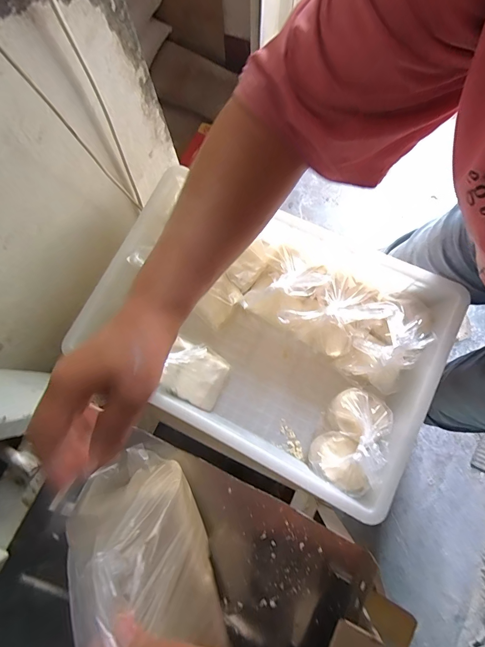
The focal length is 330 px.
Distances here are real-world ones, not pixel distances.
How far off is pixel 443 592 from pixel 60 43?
4.818 feet

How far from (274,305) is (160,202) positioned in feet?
0.952

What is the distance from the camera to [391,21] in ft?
0.580

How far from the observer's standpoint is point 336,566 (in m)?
0.332

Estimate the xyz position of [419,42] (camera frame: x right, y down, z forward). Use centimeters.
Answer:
(9.5, -15.2, 17.8)

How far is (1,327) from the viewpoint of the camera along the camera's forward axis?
0.522m

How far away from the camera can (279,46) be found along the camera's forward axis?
0.735ft

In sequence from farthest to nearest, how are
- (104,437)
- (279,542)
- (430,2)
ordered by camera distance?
1. (279,542)
2. (104,437)
3. (430,2)

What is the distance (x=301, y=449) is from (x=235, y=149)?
1.749ft

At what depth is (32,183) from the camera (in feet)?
1.523

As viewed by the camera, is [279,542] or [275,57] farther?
[279,542]

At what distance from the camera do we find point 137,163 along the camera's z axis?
643mm

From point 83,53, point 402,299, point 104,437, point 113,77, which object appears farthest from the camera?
point 402,299

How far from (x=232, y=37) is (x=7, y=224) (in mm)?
1152

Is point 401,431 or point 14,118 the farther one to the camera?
point 401,431

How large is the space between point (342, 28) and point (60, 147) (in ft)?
1.468

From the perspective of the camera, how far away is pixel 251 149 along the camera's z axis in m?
0.245

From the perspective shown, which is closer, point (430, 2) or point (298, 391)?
point (430, 2)

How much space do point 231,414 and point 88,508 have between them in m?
0.380

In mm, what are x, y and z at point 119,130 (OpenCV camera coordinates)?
(-211, -331, 566)

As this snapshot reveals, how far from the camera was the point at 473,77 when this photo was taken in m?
0.188

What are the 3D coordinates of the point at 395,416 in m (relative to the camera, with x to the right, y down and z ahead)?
(0.258, 0.156, 0.557)

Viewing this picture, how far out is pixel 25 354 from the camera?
592 millimetres
